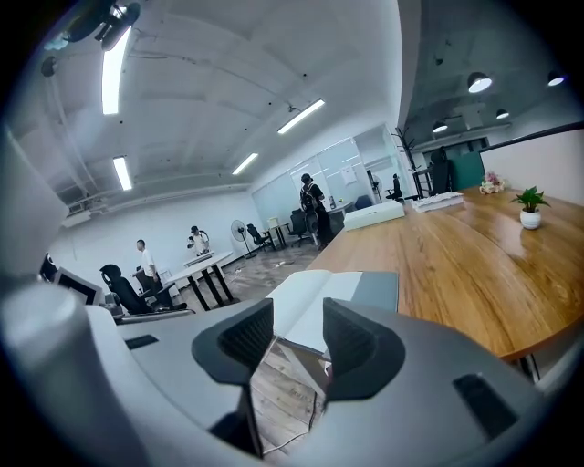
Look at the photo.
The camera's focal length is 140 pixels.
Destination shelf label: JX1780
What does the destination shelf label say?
The destination shelf label says JX1780.

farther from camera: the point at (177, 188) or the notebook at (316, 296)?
I'd go with the point at (177, 188).

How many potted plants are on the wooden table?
Just one

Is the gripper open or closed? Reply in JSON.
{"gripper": "open"}

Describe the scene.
A gripper with two dark fingers is in front of an open book at the edge of a wooden table, which also holds a small potted plant and some pale, flat items. Behind it is a bright office with white walls, desks, black office chairs and a standing fan. A few people are standing in the background.

